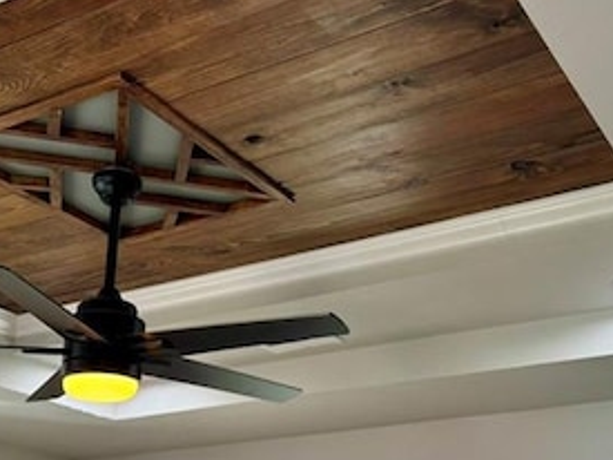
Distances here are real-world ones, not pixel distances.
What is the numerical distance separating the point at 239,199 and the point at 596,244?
1.06 meters

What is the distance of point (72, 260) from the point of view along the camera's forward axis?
3288 millimetres

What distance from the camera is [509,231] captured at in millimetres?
2932

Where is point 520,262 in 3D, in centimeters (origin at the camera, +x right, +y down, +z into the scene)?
(66, 10, 304)

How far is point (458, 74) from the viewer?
2232 mm

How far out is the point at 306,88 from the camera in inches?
89.6

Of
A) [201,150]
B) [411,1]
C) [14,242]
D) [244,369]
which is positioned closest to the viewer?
[411,1]

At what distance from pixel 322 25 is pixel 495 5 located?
1.16ft

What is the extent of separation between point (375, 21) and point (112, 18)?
1.80 ft

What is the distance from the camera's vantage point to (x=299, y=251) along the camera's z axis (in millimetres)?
3203

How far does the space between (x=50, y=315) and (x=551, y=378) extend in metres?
2.04

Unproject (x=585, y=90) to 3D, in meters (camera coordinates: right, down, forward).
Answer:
(0.49, -0.24, 1.74)

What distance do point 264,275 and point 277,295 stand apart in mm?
92

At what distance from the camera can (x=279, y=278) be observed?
331 centimetres

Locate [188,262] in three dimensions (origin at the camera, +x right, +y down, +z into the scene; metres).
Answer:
(-0.40, 0.11, 3.31)

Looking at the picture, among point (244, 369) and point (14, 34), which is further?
point (244, 369)

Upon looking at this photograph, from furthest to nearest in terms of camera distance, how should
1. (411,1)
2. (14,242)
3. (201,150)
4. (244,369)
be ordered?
1. (244,369)
2. (14,242)
3. (201,150)
4. (411,1)

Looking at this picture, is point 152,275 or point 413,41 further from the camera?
point 152,275

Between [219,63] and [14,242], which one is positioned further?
[14,242]

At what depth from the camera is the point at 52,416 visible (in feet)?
13.9

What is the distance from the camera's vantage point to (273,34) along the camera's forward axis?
2.09 metres

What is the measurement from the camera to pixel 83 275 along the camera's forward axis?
11.2ft

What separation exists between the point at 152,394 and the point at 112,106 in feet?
7.12
